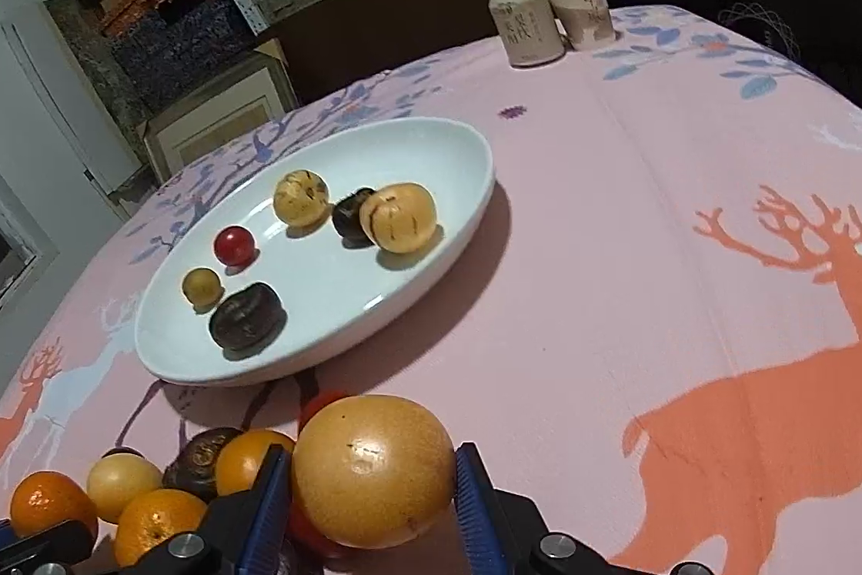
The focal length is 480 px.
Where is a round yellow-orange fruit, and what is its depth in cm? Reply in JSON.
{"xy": [375, 471], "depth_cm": 10.8}
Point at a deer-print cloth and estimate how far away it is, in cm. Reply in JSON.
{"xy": [756, 352], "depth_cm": 13.3}
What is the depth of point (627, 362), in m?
0.16
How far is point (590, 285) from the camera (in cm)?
19.4
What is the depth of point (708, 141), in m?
0.22
